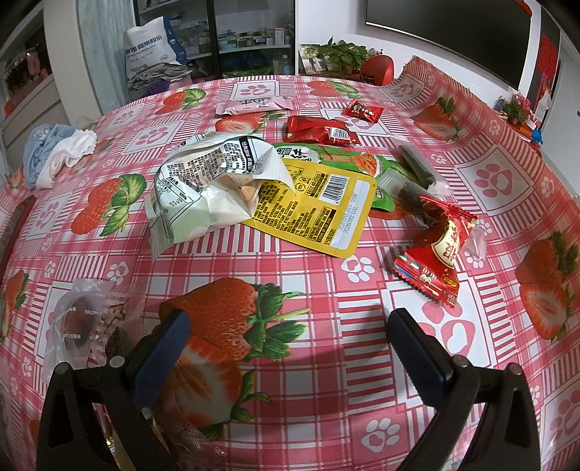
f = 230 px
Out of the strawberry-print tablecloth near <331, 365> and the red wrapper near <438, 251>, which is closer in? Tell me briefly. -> the strawberry-print tablecloth
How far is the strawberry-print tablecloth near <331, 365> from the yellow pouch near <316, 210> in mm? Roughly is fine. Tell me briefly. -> roughly 93 mm
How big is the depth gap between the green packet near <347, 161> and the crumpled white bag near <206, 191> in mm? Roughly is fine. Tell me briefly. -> It's 59 mm farther away.
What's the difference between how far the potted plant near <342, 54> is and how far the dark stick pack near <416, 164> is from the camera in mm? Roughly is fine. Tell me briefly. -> Looks like 847 mm.
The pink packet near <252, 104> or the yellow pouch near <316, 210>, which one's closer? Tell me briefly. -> The yellow pouch, I think.
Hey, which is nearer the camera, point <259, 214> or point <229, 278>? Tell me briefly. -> The closer one is point <229, 278>.
